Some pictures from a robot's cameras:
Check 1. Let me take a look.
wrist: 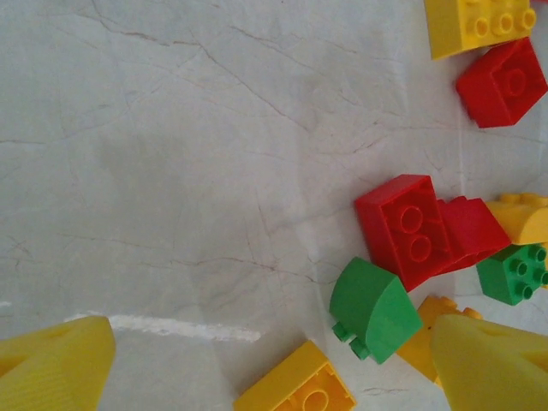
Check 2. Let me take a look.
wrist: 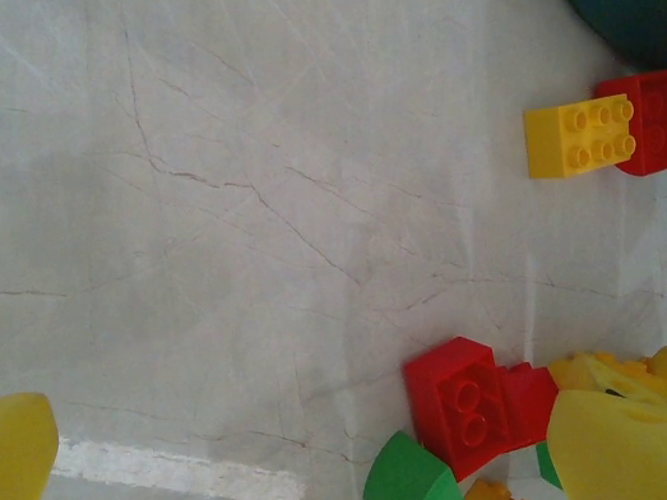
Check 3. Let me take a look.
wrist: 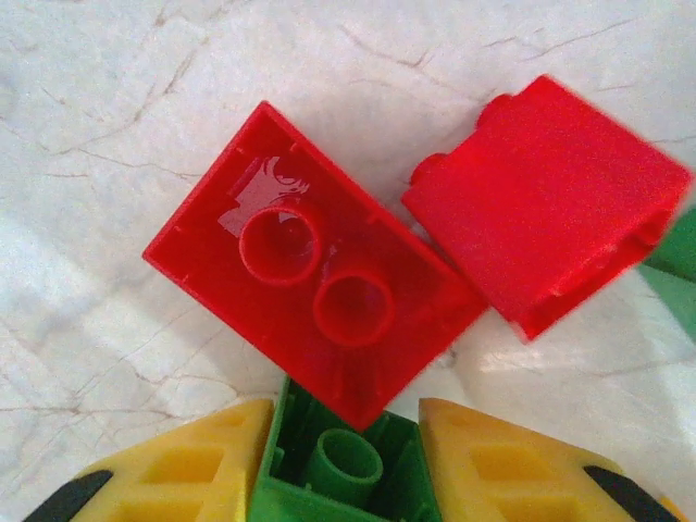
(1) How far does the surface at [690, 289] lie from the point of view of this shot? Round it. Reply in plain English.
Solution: Measured from the camera, the surface at [690, 289] is 3 in away.
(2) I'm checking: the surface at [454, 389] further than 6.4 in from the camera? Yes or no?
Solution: No
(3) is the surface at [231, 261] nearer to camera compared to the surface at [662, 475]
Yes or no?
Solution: Yes
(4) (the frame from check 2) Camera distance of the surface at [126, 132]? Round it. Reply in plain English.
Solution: The surface at [126, 132] sits 6 in from the camera.
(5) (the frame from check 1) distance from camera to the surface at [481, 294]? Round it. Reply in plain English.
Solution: The camera is separated from the surface at [481, 294] by 8 in.
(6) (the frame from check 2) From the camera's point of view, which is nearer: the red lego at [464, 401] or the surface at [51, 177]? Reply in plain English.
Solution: Between the surface at [51, 177] and the red lego at [464, 401], the nearer to the camera turns out to be the surface at [51, 177].
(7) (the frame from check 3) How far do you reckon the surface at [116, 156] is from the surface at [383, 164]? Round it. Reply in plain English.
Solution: The surface at [116, 156] and the surface at [383, 164] sit about 2 in from each other.
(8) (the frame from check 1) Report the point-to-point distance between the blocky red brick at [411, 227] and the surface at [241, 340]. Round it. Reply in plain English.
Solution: The actual distance between the blocky red brick at [411, 227] and the surface at [241, 340] is close to 4 in.
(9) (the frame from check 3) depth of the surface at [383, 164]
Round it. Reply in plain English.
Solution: The photo places the surface at [383, 164] at a depth of 3 in.
